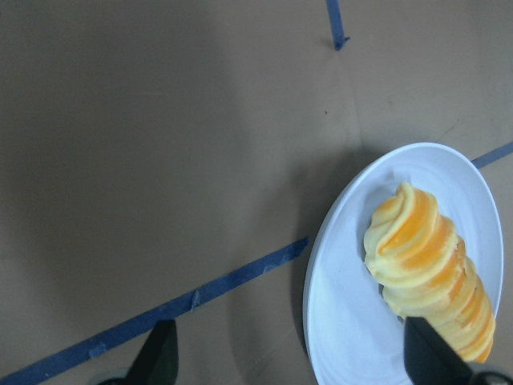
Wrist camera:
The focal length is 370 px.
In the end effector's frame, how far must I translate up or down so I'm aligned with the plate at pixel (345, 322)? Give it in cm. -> down: 4.0 cm
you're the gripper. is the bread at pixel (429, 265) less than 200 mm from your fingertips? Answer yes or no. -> yes
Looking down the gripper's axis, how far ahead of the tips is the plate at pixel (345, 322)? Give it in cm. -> around 8.8 cm
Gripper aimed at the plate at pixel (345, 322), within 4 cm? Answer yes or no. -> no
